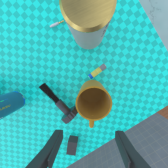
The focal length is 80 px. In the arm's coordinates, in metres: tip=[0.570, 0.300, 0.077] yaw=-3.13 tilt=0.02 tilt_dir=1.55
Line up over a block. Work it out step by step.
Block: pixel (72, 145)
Where the gripper would land: (89, 97)
Error right in the picture ≈ -0.048 m
Error up in the picture ≈ -0.136 m
Picture right, in the arm's axes = (cos(yaw), sin(yaw)) = (cos(-3.13), sin(-3.13)) = (-1.000, -0.012)
Picture up, in the arm's axes = (-sin(yaw), cos(yaw)) = (0.012, -1.000)
Move = error right · picture right + error up · picture up = -0.048 · (-1.000, -0.012) + (-0.136) · (0.012, -1.000) = (0.046, 0.137) m
Goal = tip + move = (0.570, 0.300) + (0.046, 0.137) = (0.616, 0.437) m
Length of the move = √(0.046² + 0.137²) = 0.145 m
Lined up to begin with (within 0.02 m)? 0.145 ≥ 0.02, so no
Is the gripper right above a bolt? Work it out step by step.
Bolt: pixel (60, 104)
Where the gripper would land: (89, 97)
Error right in the picture ≈ -0.073 m
Error up in the picture ≈ -0.008 m
Picture right, in the arm's axes = (cos(yaw), sin(yaw)) = (cos(-3.13), sin(-3.13)) = (-1.000, -0.012)
Picture up, in the arm's axes = (-sin(yaw), cos(yaw)) = (0.012, -1.000)
Move = error right · picture right + error up · picture up = -0.073 · (-1.000, -0.012) + (-0.008) · (0.012, -1.000) = (0.073, 0.009) m
Goal = tip + move = (0.570, 0.300) + (0.073, 0.009) = (0.643, 0.309) m
Length of the move = √(0.073² + 0.009²) = 0.074 m
Lined up (within 0.02 m)? 0.074 ≥ 0.02, so no
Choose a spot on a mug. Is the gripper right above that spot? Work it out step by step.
Mug: pixel (93, 102)
Where the gripper would land: (89, 97)
Error right in the picture ≈ 0.012 m
Error up in the picture ≈ -0.013 m
Picture right, in the arm's axes = (cos(yaw), sin(yaw)) = (cos(-3.13), sin(-3.13)) = (-1.000, -0.012)
Picture up, in the arm's axes = (-sin(yaw), cos(yaw)) = (0.012, -1.000)
Move = error right · picture right + error up · picture up = 0.012 · (-1.000, -0.012) + (-0.013) · (0.012, -1.000) = (-0.012, 0.013) m
Goal = tip + move = (0.570, 0.300) + (-0.012, 0.013) = (0.558, 0.313) m
Length of the move = √((-0.012)² + 0.013²) = 0.018 m
Lined up (within 0.02 m)? 0.018 < 0.02, so yes
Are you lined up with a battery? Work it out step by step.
Battery: pixel (97, 71)
Where the gripper would land: (89, 97)
Error right in the picture ≈ 0.019 m
Error up in the picture ≈ 0.074 m
Picture right, in the arm's axes = (cos(yaw), sin(yaw)) = (cos(-3.13), sin(-3.13)) = (-1.000, -0.012)
Picture up, in the arm's axes = (-sin(yaw), cos(yaw)) = (0.012, -1.000)
Move = error right · picture right + error up · picture up = 0.019 · (-1.000, -0.012) + 0.074 · (0.012, -1.000) = (-0.018, -0.074) m
Goal = tip + move = (0.570, 0.300) + (-0.018, -0.074) = (0.552, 0.226) m
Length of the move = √((-0.018)² + (-0.074)²) = 0.076 m
Lined up (within 0.02 m)? 0.076 ≥ 0.02, so no
